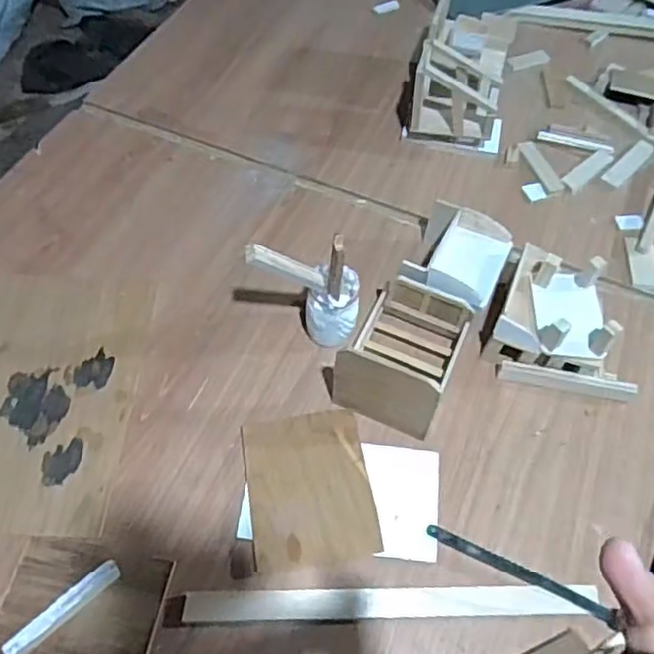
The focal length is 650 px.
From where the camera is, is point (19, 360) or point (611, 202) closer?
point (19, 360)

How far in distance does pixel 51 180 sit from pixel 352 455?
61.3cm

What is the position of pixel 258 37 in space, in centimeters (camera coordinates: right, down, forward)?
(-12.2, -52.0, 117.0)

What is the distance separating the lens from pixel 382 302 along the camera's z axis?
32.90 inches

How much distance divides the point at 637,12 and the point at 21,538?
52.98 inches

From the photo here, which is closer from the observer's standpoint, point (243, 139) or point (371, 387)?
point (371, 387)

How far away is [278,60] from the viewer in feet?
3.758

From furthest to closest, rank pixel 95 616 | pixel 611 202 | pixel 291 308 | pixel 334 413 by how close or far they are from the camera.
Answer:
pixel 611 202 → pixel 291 308 → pixel 334 413 → pixel 95 616

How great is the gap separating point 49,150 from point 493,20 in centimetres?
72.8

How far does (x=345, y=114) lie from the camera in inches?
42.20

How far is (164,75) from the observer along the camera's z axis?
1.109m

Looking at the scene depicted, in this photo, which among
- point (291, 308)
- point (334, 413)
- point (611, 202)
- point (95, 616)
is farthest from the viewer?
point (611, 202)

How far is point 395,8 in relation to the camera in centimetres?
123.9

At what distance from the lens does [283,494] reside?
0.700 m

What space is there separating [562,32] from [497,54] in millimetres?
299

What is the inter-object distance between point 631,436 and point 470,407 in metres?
0.193

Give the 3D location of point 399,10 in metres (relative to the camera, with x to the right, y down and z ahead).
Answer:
(0.137, -0.602, 1.240)

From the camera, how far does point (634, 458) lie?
2.504 feet

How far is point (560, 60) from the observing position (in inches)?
45.92

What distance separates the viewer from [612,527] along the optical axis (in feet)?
2.345

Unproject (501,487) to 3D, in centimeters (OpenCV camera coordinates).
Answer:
(19.8, 18.2, 73.9)

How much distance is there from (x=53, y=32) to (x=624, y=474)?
2.422 metres

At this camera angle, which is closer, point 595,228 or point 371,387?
point 371,387
